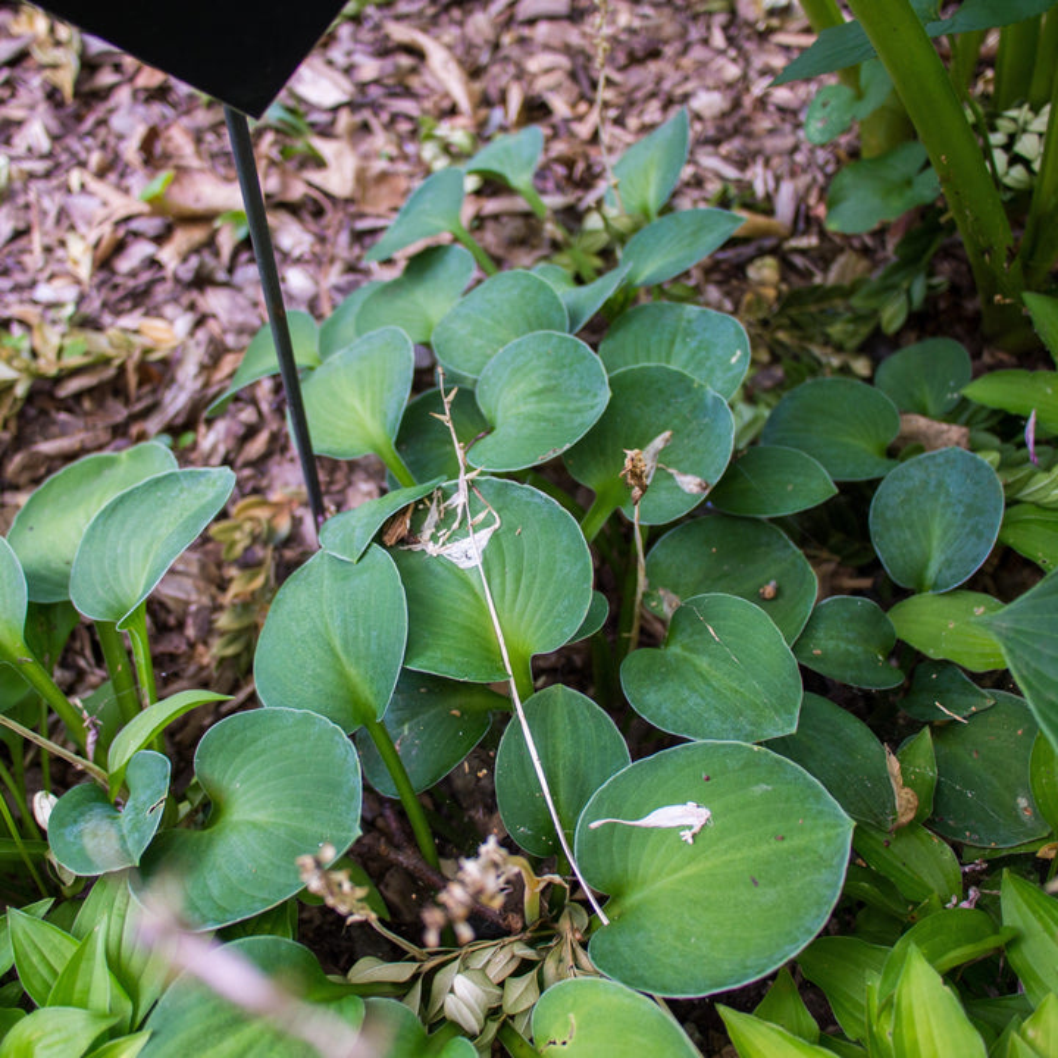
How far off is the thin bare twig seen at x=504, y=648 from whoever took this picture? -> 392 mm
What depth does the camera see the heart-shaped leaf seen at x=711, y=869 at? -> 357 mm
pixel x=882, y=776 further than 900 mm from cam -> no
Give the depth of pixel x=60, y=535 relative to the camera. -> 452 mm
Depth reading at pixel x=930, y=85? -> 444 mm
